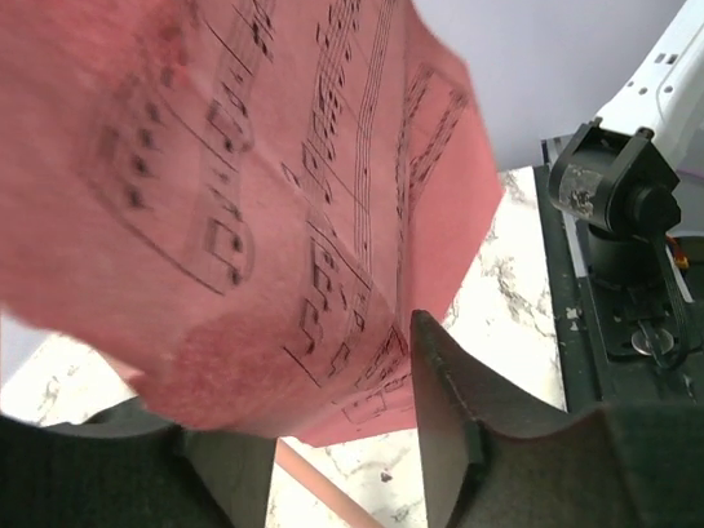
Please report the distance between the lens and the spot at (507,511). In cm, please.
=> 5.7
Can you see whether the spot at (574,394) or the spot at (193,165) is farther from the camera?
=> spot at (574,394)
Where along the depth axis is the spot at (488,123), counting from the camera (cm)?
=> 70.8
